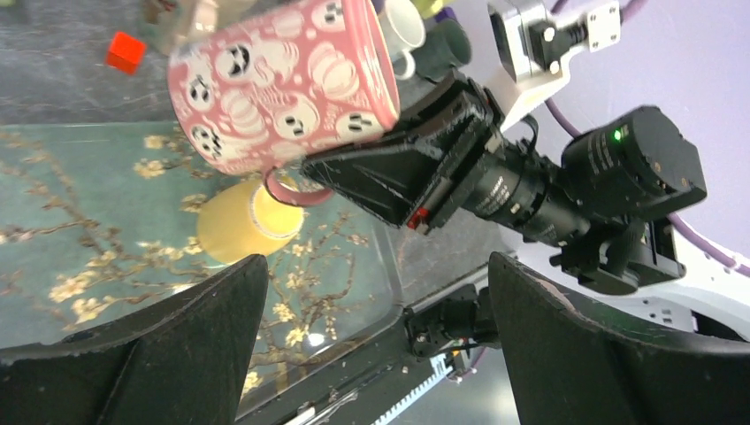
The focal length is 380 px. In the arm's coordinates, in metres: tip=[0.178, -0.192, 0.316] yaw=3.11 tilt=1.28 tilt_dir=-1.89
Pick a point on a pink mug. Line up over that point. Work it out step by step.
Pink mug: pixel (285, 93)
Spot straight below the gripper: (161, 301)
Offset right in the picture ≈ -0.015 m, after correcting for the viewing angle (in raw pixels, the point is right of the landing spot)
Offset up in the picture ≈ 0.097 m
Picture right, in the arm's axes = (cos(yaw), sin(yaw)) = (cos(3.11), sin(3.11)) = (-1.000, 0.032)
Picture up, in the arm's axes = (-sin(yaw), cos(yaw)) = (-0.032, -1.000)
Move = offset right × picture right + offset up × picture up = -0.015 × (-1.000, 0.032) + 0.097 × (-0.032, -1.000) = (0.012, -0.097) m
New position = tip + move = (0.178, -0.192) + (0.012, -0.097) = (0.190, -0.289) m
Distance to move = √(0.012² + (-0.097)²) = 0.098 m
Lined up before moving (within 0.02 m)? 0.098 ≥ 0.02, so no
